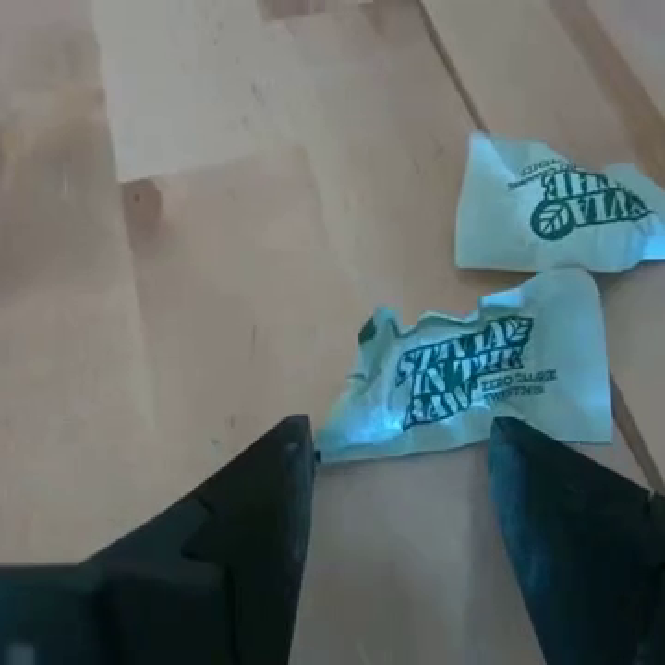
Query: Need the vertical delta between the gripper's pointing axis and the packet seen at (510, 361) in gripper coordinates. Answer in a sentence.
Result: The packet seen at (510, 361) is 13 mm up.
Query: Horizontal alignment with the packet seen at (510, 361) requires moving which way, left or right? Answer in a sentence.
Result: I'm going with right.
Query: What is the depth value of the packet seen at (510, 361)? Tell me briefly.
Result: 113 mm from the camera.
